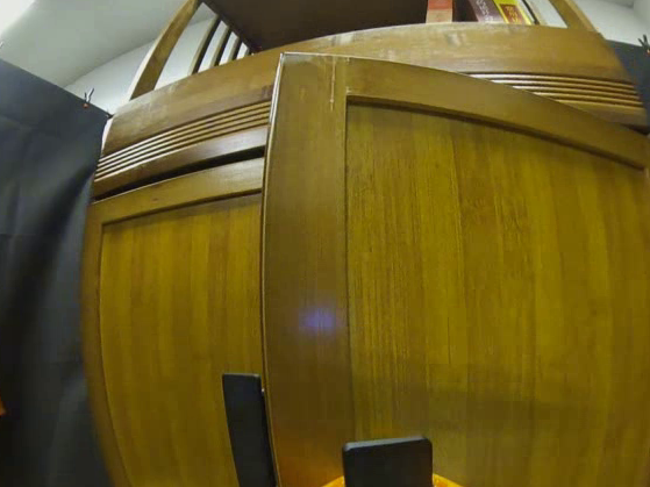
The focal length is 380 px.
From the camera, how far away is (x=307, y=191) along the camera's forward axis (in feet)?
0.617

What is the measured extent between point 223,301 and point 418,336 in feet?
0.617

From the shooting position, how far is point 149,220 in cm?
36.0

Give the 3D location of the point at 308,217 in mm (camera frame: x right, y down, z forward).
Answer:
(-8, -15, 185)

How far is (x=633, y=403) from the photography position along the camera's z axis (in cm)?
18.1

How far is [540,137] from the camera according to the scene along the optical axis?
0.213 meters

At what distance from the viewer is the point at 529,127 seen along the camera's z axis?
0.211 m

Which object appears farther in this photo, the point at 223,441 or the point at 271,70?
the point at 271,70

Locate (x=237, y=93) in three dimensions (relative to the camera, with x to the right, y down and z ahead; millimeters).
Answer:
(-98, -189, 372)

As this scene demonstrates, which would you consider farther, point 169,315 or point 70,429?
point 70,429

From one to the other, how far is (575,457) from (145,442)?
41.1 centimetres

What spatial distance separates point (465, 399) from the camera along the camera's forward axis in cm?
17.8

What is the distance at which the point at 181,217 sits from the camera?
346 mm

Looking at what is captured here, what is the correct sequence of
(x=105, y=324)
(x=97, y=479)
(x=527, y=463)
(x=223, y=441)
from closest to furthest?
(x=527, y=463) → (x=223, y=441) → (x=105, y=324) → (x=97, y=479)

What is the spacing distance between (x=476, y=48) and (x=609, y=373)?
344mm

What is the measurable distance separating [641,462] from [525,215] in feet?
0.842

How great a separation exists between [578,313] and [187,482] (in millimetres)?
405

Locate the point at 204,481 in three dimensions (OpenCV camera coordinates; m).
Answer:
(-0.135, 0.262, 0.289)

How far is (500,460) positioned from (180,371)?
28.4 centimetres

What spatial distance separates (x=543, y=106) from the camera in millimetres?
216

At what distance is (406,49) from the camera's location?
0.321m

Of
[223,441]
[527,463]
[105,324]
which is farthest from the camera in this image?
[105,324]

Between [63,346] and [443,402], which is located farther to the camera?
[63,346]
